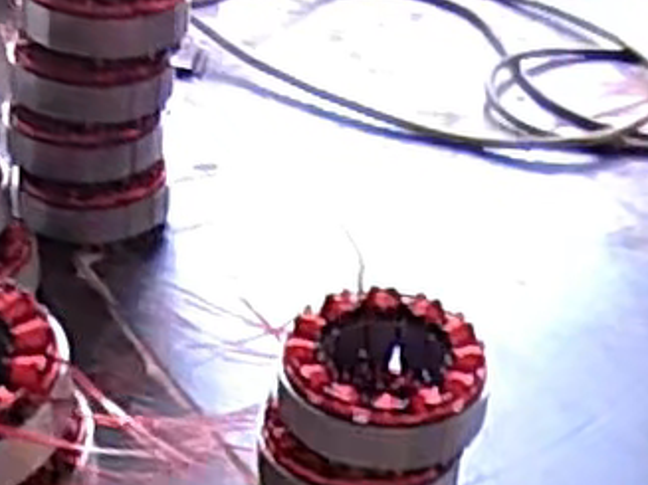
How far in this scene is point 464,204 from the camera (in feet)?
2.746

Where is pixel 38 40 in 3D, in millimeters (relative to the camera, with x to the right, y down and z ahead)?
(-146, -103, 687)

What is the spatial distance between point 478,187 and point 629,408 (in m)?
0.236

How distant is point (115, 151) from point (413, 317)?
213 millimetres

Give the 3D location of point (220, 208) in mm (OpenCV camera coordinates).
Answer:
(-62, -20, 817)

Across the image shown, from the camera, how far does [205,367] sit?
651mm

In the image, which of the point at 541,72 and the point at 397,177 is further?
the point at 541,72

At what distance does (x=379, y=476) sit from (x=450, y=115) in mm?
410

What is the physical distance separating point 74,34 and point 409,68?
0.354m

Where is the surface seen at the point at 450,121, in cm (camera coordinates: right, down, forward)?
(8.5, -8.1, 91.2)

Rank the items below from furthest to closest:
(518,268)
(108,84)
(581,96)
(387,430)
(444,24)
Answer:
(444,24) > (581,96) > (518,268) > (108,84) > (387,430)

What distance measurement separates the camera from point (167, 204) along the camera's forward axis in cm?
79.5

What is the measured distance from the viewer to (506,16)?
106.1 cm

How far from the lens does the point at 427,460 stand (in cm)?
55.9

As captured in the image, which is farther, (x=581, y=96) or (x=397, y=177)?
(x=581, y=96)

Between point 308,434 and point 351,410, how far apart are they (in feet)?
0.106

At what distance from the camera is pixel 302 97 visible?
932 millimetres

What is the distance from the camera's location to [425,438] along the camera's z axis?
557 millimetres

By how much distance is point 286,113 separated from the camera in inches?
35.78

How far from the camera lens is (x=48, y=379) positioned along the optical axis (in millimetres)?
433

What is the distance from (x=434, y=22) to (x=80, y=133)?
413mm

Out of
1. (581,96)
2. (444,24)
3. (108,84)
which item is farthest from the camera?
(444,24)
